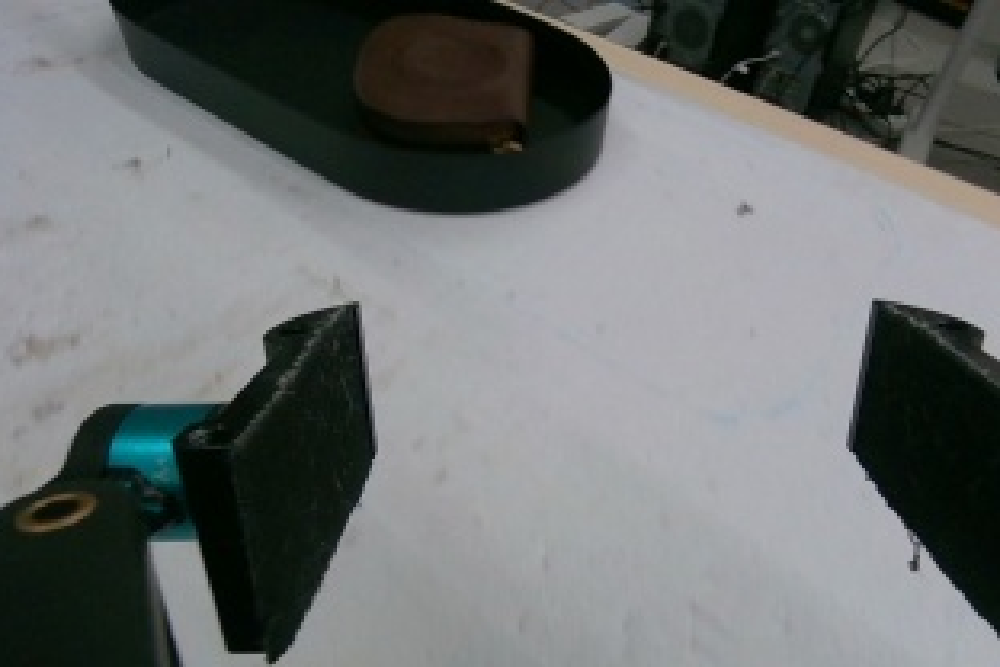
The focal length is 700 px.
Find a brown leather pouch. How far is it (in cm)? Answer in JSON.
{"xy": [440, 65], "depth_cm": 33.5}
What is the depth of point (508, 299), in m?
0.27
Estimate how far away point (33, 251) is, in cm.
26.9
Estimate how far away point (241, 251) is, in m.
0.28
